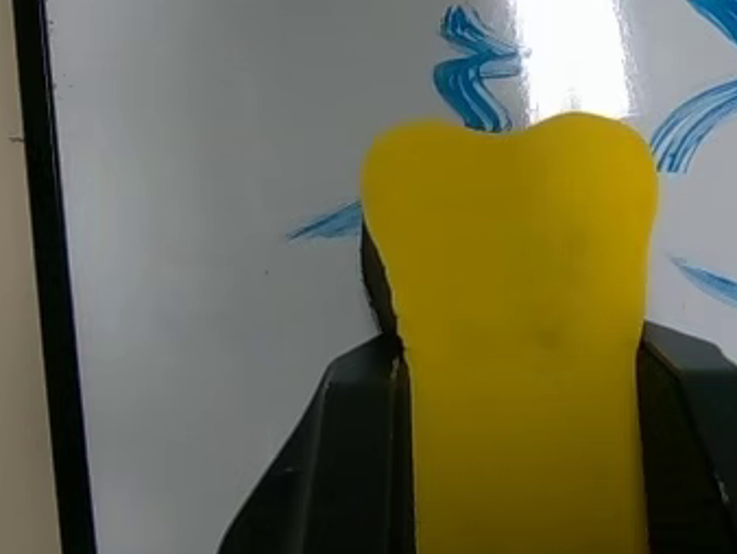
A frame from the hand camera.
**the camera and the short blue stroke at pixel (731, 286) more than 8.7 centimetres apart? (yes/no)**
Yes.

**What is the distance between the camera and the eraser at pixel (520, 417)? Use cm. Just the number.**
8.4

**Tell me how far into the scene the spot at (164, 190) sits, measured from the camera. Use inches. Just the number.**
4.8

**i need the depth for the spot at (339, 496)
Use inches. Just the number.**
2.7

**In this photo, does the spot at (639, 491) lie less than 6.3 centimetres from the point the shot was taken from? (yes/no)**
No.

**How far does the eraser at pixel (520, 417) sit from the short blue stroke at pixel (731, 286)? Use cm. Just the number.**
4.4

